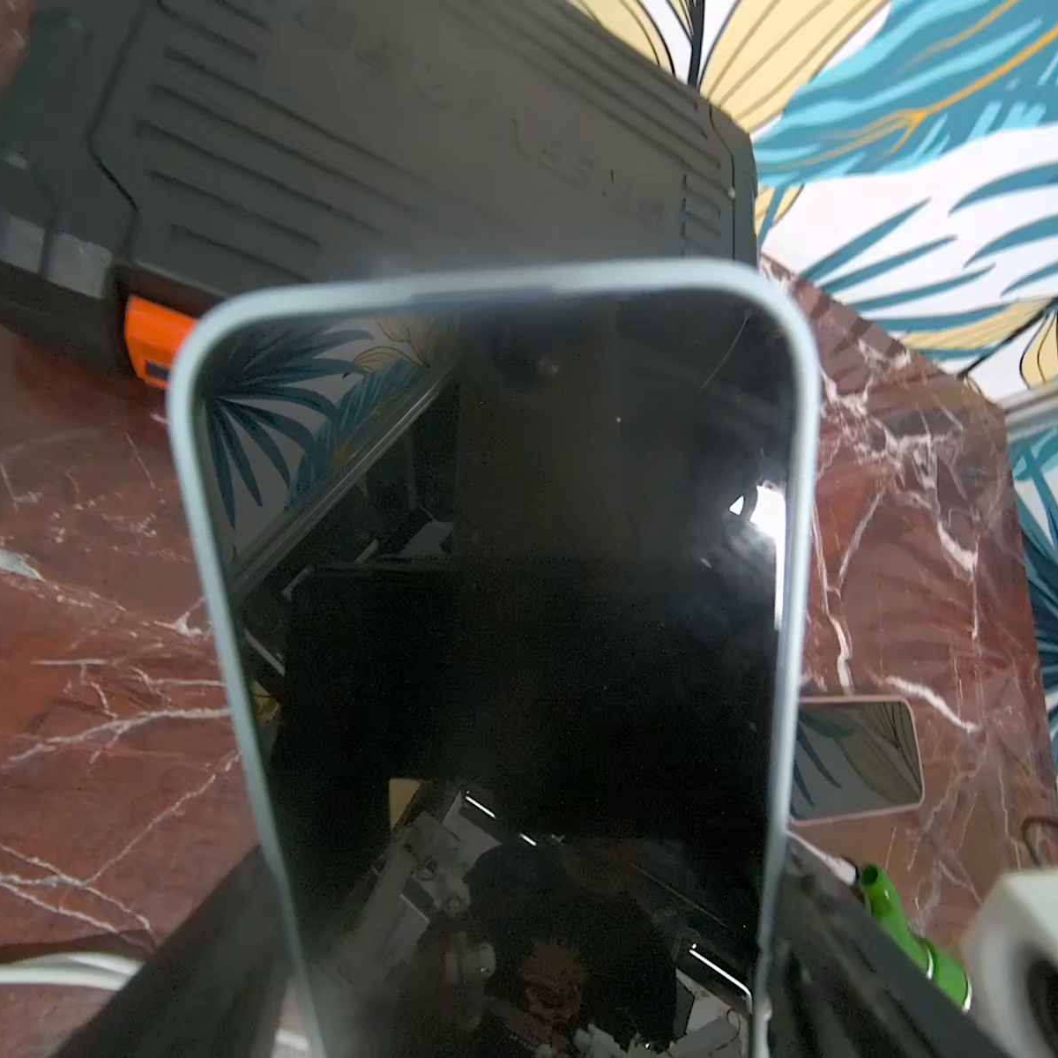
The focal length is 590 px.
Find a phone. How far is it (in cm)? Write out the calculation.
Pixel: (420, 611)
Edge pixels: (220, 661), (800, 657)
Size in pixels = sqrt((800 - 220)^2 + (661 - 657)^2) = 580 px
Actual size: about 7.5 cm
Depth = focal length * actual size / size in pixels = 590 * 7.5 / 580 = 7.6 cm
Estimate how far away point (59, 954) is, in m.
0.213
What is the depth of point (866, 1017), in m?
0.065
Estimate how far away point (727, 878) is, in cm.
8.3
